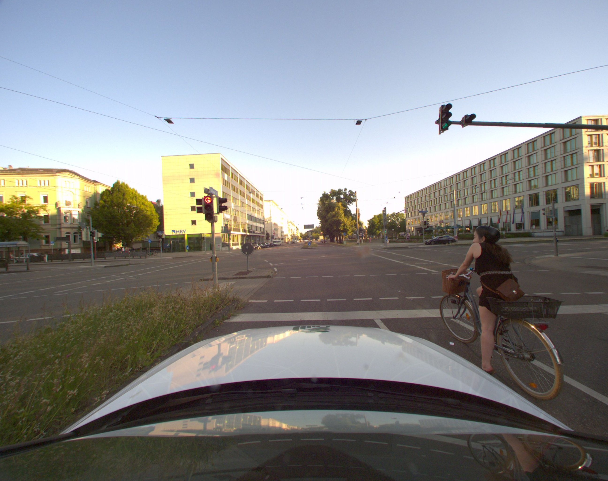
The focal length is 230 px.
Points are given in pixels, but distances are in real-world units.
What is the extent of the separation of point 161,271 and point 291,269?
8.94 metres

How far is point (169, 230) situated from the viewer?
176ft

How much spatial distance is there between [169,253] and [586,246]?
5788cm

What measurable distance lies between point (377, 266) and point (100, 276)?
1702cm

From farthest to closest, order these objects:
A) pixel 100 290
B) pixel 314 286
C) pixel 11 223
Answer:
pixel 11 223
pixel 100 290
pixel 314 286

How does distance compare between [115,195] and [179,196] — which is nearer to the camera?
[115,195]

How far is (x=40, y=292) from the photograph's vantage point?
32.6 feet

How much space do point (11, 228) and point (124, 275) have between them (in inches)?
1696

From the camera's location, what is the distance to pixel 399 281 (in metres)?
8.37

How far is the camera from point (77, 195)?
46.3 meters

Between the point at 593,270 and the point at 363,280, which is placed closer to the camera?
the point at 363,280

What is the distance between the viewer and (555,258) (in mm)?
13370

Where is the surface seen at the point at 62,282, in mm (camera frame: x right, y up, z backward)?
(-13619, -2350, -12620)

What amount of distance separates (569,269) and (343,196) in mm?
57572

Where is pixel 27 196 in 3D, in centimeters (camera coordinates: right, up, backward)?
(-5323, 794, -4308)

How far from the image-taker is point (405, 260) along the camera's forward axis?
15.3 meters

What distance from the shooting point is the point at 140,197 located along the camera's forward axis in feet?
165

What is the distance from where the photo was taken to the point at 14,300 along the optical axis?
8.53 m

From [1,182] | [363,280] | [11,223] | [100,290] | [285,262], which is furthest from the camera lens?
[1,182]

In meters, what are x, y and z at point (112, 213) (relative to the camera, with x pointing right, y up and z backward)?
(-37.52, 4.90, -43.71)

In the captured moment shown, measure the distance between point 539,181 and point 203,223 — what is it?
78.6m

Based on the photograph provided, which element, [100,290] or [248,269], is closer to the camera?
[100,290]

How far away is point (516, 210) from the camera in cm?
5203
